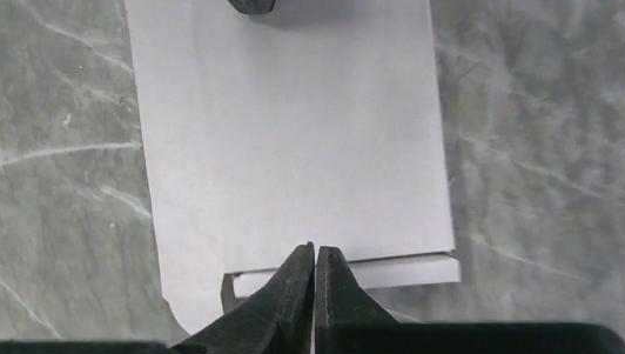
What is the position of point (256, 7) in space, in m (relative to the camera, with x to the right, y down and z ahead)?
(-0.017, -0.052, 0.160)

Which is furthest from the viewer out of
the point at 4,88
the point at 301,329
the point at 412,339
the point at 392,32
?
the point at 4,88

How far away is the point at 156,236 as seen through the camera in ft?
0.621

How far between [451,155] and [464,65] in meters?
0.035

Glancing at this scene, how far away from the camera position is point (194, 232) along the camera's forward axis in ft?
0.609

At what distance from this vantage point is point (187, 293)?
187 mm

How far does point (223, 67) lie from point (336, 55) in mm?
40

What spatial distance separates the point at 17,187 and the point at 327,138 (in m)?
0.133

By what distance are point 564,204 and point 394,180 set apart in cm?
7.1

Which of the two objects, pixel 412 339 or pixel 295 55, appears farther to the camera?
pixel 295 55

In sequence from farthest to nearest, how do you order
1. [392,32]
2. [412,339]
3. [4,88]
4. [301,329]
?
1. [4,88]
2. [392,32]
3. [301,329]
4. [412,339]

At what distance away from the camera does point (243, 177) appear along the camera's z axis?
7.17 inches

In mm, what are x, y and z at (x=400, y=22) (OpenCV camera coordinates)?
(30, -52, 174)

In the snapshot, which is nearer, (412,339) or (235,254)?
(412,339)

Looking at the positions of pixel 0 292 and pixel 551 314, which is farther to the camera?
pixel 0 292

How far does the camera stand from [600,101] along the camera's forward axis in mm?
188

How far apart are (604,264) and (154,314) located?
181mm

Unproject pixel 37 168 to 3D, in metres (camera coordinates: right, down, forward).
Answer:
(-0.113, -0.003, 0.214)

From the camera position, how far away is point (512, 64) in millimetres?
191

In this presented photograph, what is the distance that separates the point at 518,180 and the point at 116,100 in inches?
6.37

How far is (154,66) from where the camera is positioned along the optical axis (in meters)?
0.188

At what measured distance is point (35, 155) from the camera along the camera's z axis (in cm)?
21.4

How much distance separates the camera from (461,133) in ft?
0.639
